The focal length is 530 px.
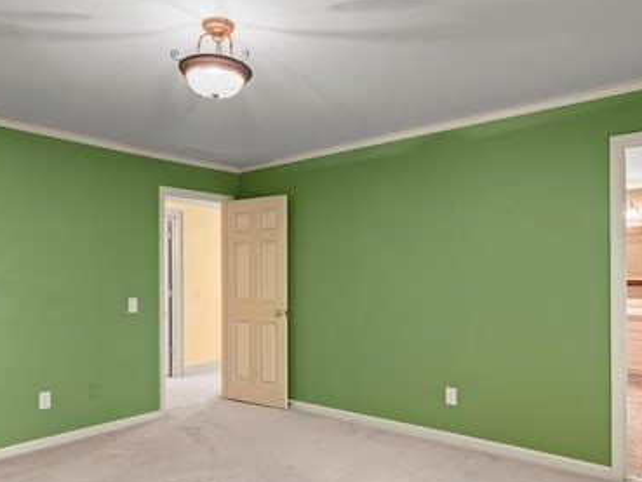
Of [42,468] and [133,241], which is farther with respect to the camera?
[133,241]

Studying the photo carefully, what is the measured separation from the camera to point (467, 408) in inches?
156

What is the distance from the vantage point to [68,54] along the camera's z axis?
281 cm

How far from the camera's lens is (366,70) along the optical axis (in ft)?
10.2

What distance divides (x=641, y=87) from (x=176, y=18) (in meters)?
2.70

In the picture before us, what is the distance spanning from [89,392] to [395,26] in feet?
11.8

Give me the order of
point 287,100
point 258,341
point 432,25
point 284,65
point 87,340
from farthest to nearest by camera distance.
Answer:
point 258,341, point 87,340, point 287,100, point 284,65, point 432,25

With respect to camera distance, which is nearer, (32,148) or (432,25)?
(432,25)

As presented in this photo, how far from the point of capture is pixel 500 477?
10.9 ft

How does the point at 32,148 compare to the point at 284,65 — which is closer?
the point at 284,65

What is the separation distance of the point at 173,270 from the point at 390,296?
11.6ft

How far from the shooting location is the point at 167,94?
11.2 feet

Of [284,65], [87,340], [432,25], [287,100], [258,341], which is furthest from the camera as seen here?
[258,341]

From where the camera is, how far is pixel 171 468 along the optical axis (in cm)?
343

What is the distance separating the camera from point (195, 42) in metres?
2.69

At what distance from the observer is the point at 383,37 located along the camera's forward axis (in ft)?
8.74

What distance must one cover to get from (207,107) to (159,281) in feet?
6.21

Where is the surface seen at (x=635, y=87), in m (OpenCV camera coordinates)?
(1.89, -0.91, 3.31)

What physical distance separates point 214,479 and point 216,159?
10.1 feet

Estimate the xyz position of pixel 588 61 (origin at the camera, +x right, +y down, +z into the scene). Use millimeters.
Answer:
(1462, -969, 3017)

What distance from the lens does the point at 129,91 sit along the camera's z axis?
3343mm

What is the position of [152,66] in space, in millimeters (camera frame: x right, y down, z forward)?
(-931, -947, 2984)

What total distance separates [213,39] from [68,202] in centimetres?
232
